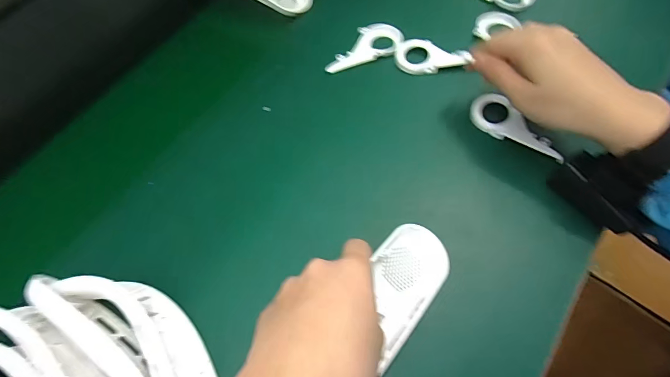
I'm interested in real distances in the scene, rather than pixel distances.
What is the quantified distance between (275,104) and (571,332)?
53.2 cm

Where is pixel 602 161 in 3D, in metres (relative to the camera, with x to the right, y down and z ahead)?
(0.216, -0.022, 0.285)

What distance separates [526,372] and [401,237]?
136 millimetres

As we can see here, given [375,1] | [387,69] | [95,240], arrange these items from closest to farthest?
[95,240]
[387,69]
[375,1]

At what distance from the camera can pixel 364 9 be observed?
44.4 cm

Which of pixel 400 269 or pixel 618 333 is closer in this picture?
pixel 400 269

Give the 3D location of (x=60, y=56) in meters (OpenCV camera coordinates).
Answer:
(-0.989, -0.475, 1.275)

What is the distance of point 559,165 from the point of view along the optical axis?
0.31m

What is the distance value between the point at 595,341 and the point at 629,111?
0.40 meters

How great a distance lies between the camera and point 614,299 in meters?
0.46

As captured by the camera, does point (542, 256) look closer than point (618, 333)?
Yes

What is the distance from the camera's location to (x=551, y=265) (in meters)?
0.29

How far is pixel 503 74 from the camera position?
0.30m

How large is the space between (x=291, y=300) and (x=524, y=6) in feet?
1.44

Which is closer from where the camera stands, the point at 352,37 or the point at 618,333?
the point at 352,37

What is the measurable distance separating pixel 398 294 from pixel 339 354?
0.395 feet

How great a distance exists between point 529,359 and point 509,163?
0.17 m

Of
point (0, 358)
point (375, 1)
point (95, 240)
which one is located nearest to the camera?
point (0, 358)

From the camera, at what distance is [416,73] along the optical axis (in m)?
0.39

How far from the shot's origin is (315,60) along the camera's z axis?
40.6 cm

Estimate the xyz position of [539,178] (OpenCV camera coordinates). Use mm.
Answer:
(187, -9, 324)

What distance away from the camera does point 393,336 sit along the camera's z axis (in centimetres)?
25.9

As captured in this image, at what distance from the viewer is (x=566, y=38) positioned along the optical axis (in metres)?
0.27
